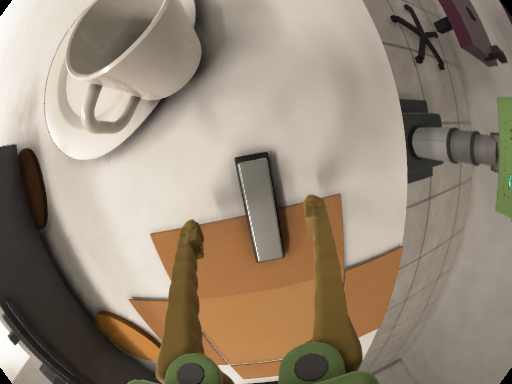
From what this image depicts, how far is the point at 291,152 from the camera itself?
0.615ft

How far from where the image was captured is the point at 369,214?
208mm

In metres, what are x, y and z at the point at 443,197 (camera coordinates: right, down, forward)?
(1.673, 0.049, 1.067)

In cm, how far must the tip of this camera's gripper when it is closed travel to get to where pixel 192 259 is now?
7.2

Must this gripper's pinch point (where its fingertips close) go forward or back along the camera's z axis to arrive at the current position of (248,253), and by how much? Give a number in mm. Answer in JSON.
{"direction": "forward", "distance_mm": 38}

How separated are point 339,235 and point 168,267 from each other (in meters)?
0.221

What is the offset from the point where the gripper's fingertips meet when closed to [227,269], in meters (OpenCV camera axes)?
(-0.031, 0.069, 0.042)

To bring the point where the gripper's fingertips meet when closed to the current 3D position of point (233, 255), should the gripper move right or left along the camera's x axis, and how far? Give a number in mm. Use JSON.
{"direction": "left", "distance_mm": 23}

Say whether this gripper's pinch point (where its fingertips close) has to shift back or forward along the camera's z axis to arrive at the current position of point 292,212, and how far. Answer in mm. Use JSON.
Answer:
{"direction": "forward", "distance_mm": 28}

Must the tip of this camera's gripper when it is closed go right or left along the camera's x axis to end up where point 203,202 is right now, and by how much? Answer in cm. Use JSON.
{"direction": "left", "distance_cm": 5.4}

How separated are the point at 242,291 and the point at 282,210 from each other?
4.82 inches

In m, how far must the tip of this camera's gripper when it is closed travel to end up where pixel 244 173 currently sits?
0.044

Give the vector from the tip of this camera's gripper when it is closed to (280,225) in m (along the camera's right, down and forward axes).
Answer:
(0.030, 0.010, 0.024)

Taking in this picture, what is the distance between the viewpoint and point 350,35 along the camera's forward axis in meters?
0.152

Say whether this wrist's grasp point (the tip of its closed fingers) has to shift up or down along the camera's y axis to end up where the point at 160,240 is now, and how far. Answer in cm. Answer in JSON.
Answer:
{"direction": "down", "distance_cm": 3.4}

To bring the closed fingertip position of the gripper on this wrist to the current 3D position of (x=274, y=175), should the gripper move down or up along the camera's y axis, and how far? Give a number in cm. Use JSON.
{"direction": "up", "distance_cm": 4.3}

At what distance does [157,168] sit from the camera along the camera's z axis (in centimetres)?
18.7

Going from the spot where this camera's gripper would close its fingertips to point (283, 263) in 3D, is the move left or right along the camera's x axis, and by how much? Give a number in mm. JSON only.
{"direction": "right", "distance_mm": 37}

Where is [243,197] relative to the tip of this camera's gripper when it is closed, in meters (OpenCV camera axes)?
(-0.009, -0.020, 0.016)

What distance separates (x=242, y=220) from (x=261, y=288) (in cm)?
9.9
